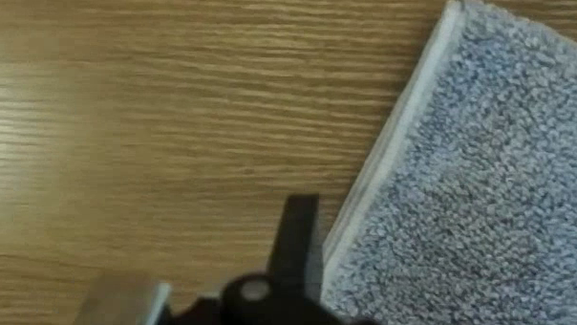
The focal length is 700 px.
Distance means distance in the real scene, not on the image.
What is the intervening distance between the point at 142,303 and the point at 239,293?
0.015 meters

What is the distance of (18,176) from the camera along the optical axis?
1.011 feet

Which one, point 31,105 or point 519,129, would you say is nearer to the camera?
point 519,129

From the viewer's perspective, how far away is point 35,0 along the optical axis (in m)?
0.284

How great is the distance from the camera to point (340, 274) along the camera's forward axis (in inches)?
10.78

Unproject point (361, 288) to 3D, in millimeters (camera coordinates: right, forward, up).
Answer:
(29, 273, -49)

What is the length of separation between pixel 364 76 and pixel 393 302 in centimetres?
8.8

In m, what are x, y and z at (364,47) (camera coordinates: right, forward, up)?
(0.028, 0.256, 0.042)

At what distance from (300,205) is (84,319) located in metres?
0.053

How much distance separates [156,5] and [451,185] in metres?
0.129

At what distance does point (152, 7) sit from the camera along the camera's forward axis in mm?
273

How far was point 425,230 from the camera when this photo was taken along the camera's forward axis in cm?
26.0

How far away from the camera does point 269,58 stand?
10.46 inches

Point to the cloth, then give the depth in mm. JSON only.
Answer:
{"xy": [539, 175], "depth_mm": 242}

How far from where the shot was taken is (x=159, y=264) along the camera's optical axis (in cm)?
30.1

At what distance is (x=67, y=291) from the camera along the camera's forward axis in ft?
1.034

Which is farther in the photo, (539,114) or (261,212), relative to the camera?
(261,212)
